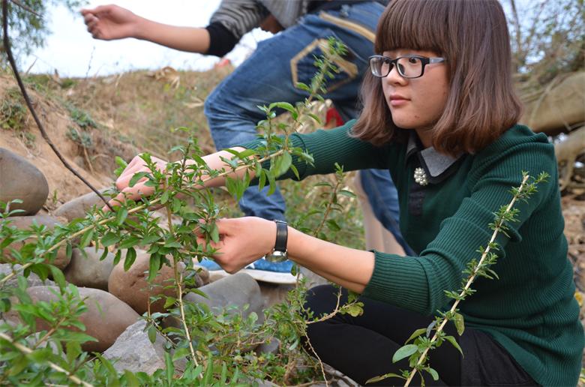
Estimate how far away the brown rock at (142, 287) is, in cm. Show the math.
Endpoints: (107, 283), (174, 283)
Actual size ≈ 24.2 cm
Size in the image = 174 - 107 = 67 px
Focal length ≈ 640 px
Distance from the camera = focal length · actual size / size in the image = 640 · 24.2 / 67 = 231.2 cm
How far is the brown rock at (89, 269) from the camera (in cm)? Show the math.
Endpoints: (64, 270), (108, 282)
Actual size ≈ 17.7 cm
Size in the image = √((108 - 64)² + (282 - 270)²) = 46 px
Distance from the camera = focal length · actual size / size in the image = 640 · 17.7 / 46 = 246.3 cm
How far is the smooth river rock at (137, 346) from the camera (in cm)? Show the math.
Endpoints: (120, 372), (157, 335)
Actual size ≈ 15.5 cm
Size in the image = √((157 - 120)² + (372 - 335)²) = 52 px
Distance from the camera = focal length · actual size / size in the image = 640 · 15.5 / 52 = 190.8 cm
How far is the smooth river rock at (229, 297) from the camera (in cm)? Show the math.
Endpoints: (183, 297), (263, 314)
Actual size ≈ 33.0 cm
Size in the image = √((263 - 183)² + (314 - 297)²) = 82 px
Distance from the camera = focal length · actual size / size in the image = 640 · 33.0 / 82 = 257.6 cm
